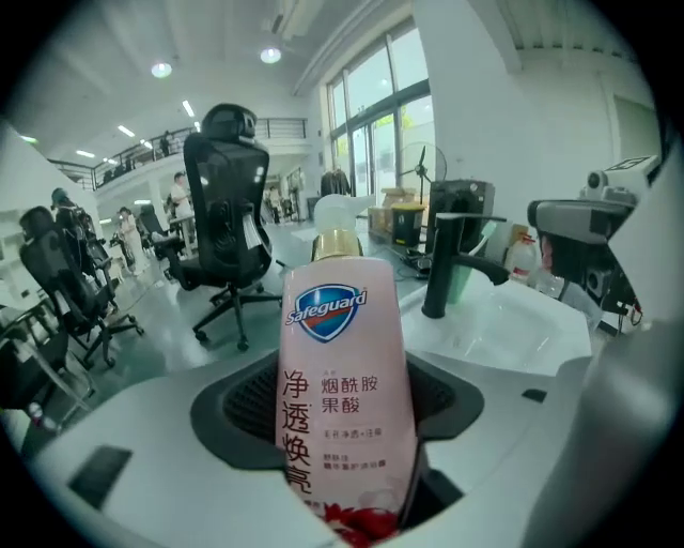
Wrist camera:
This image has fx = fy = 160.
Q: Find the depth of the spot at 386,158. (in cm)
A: 341.8 centimetres
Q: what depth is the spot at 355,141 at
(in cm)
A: 406.0 centimetres
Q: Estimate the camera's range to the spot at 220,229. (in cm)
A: 66.7 centimetres
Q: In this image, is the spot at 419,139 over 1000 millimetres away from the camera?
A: yes
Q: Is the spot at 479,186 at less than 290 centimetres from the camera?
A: yes
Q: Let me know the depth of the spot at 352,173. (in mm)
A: 4648 millimetres
